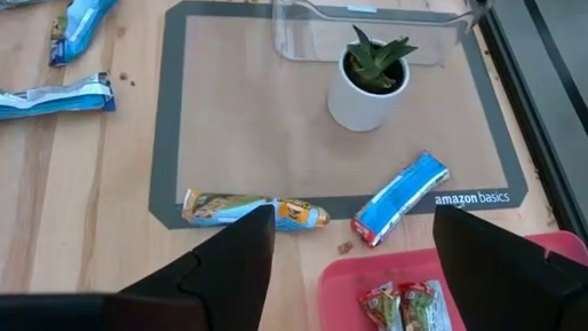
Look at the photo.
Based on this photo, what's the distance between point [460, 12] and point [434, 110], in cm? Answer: Just about 18.9 cm.
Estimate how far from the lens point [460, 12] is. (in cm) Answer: It's 52.3 cm away.
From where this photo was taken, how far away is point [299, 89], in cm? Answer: Estimated at 44.1 cm.
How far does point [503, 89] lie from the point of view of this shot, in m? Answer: 0.473 m from the camera.
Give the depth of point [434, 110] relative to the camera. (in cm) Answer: Approximately 44.9 cm.
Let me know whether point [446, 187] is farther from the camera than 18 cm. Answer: yes
